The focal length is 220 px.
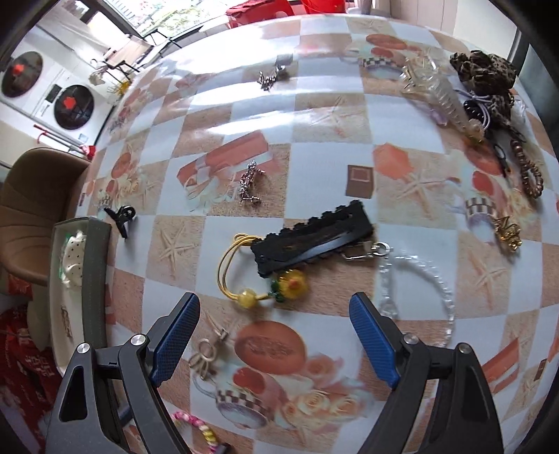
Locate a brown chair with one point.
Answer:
(35, 210)

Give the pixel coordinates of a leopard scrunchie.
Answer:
[486, 73]

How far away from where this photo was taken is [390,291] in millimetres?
123

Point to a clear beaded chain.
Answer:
(447, 301)

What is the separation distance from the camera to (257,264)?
0.465 feet

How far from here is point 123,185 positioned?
225 millimetres

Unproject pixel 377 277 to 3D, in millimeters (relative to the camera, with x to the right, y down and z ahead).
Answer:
(67, 25, 128)

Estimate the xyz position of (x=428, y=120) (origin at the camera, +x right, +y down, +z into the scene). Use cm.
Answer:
(13.6, -10.5, 13.2)

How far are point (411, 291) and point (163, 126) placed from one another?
0.310 meters

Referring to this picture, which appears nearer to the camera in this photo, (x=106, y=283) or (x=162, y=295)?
(x=162, y=295)

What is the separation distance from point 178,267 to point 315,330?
12.3cm

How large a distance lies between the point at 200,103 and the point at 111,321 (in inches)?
11.25

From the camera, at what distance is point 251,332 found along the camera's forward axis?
14.4 cm

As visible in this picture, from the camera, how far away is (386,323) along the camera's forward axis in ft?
0.265

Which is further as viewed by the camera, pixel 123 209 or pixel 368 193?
pixel 123 209

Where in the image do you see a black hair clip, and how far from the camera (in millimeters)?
[311, 238], 138 millimeters

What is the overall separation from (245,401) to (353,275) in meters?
0.129

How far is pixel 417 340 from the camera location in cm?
6.6

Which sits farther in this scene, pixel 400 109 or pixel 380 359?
pixel 400 109

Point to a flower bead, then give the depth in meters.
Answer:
(292, 284), 0.135 meters

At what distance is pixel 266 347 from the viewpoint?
0.457ft

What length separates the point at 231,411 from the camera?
0.442ft
